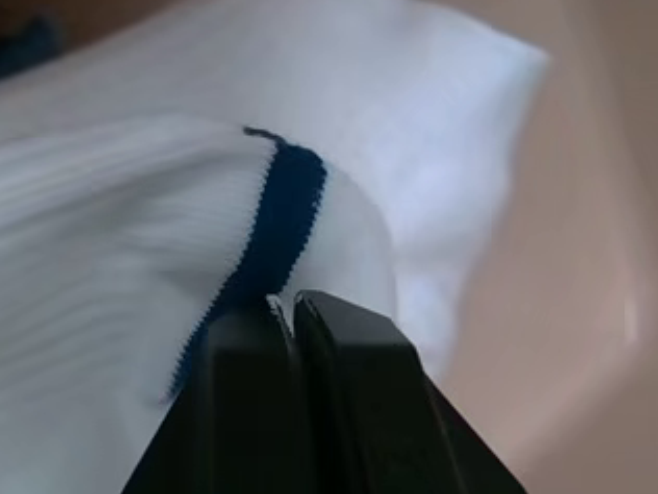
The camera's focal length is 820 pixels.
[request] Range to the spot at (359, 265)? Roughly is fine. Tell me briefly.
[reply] Roughly 107 mm from the viewpoint.
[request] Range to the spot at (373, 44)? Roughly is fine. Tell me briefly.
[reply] Roughly 151 mm from the viewpoint.
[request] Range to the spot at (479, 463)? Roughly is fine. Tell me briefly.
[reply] Roughly 67 mm from the viewpoint.
